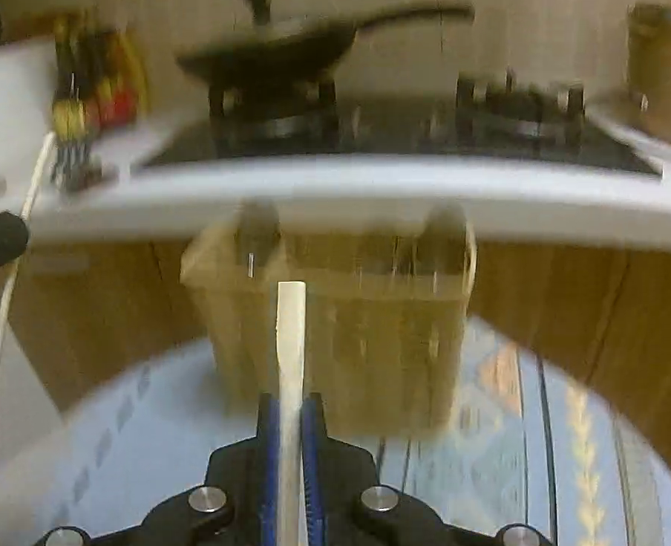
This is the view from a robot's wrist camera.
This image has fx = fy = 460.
Q: Tell me how much more distant point (205,134) is than point (451,398). Use centimetres. Roughly is fine.
A: Point (205,134) is 42 centimeters farther back.
Q: Tell me how much more distant point (341,257) is than point (257,495). Use centimetres. Roughly is fine.
A: Point (341,257) is 25 centimeters farther back.
Q: Tell me how much more distant point (75,189) is than point (430,492). Use centimetres. Roughly is fine.
A: Point (75,189) is 27 centimeters farther back.
Q: How far off is point (609,241) from whoever took this picture? Use centimetres. Roughly is fine.
A: The camera is 44 centimeters from point (609,241).
